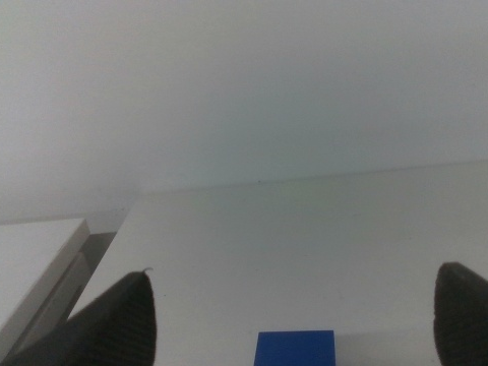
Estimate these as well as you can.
Is the blue cube at column 287, row 349 still farther away than 10 inches along the line the tool tip is pointing? Return a boolean.
=> False
you need to point at the blue cube at column 287, row 349 - up or down in your camera picture?
=> down
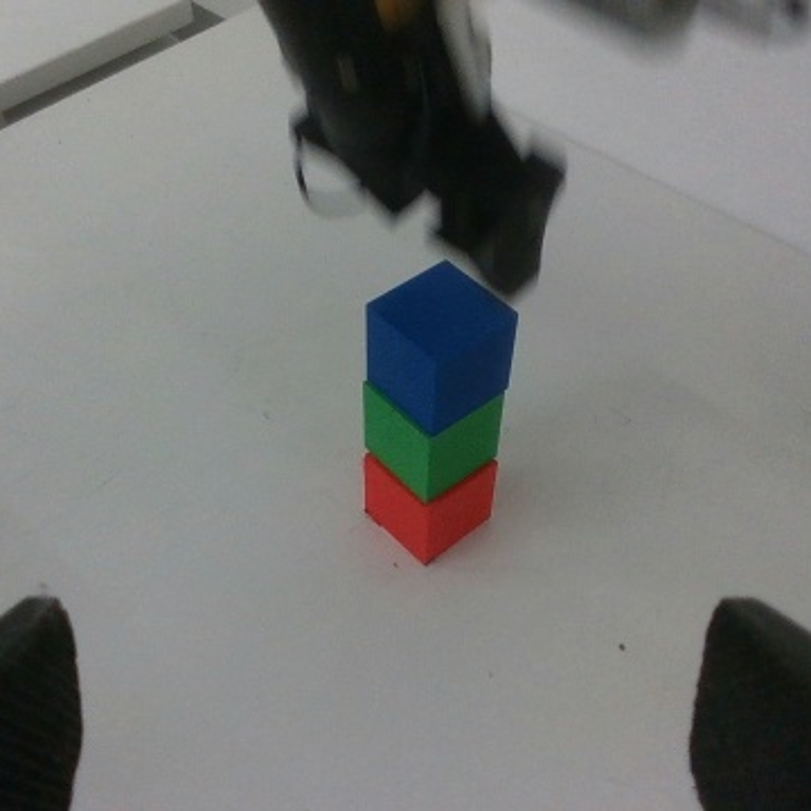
Is the red cube at column 429, row 526 still farther away than 10 inches along the line the tool tip is pointing? Return a boolean.
=> True
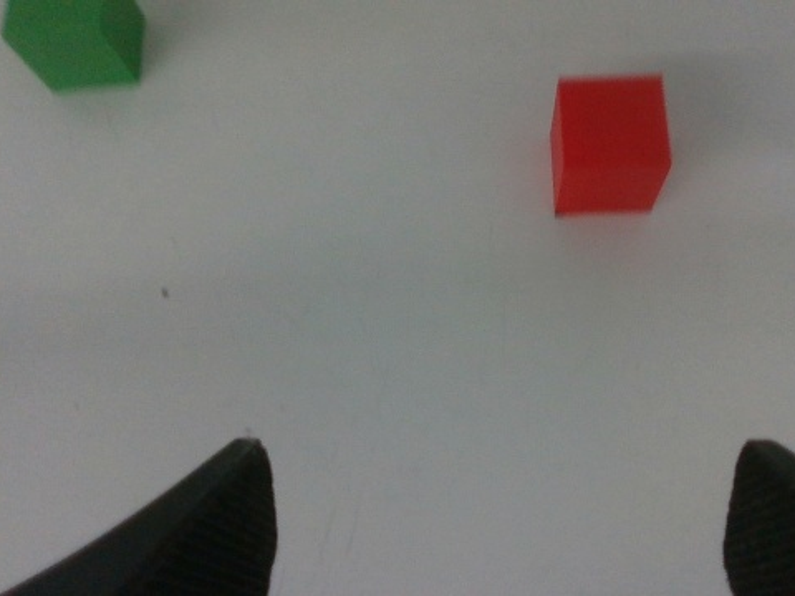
Is the red cube at column 611, row 156 still farther away than 20 inches along the line the tool tip is pointing? Return a boolean.
=> False
